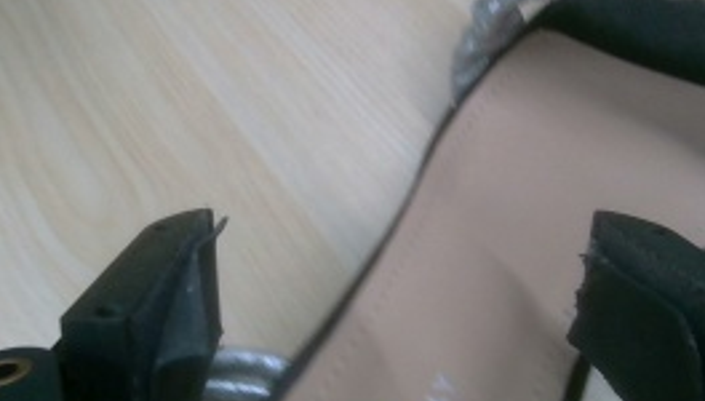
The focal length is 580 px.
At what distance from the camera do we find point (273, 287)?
0.522 feet

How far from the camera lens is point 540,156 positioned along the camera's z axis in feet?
0.540

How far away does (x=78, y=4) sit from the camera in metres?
0.206

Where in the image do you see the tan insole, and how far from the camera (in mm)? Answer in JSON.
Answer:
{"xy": [610, 193], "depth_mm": 159}

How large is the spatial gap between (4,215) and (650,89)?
0.197 m

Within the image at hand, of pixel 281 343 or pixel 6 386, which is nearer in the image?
pixel 6 386

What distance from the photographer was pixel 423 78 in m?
0.183

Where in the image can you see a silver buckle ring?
(241, 375)

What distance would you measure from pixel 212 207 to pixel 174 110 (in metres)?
0.037

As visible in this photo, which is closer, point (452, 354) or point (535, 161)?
point (452, 354)

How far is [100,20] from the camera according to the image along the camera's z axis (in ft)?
0.663

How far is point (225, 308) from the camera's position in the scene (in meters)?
0.158

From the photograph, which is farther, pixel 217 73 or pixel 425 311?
pixel 217 73

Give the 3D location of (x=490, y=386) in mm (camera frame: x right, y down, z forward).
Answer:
(33, 44, 139)

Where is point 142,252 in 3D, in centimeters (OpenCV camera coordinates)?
(-2.9, 0.7, 8.1)

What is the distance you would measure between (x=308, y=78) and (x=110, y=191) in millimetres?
70

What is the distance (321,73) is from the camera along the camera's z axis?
186mm

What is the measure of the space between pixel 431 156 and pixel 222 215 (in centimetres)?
6.3

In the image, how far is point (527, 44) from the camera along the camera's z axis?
177mm
